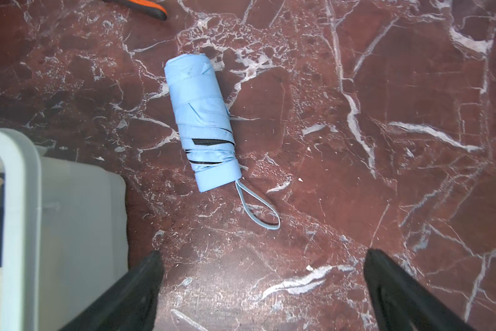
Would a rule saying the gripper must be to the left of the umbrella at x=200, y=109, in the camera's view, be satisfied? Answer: No
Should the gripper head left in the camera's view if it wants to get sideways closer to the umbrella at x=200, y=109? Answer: Yes
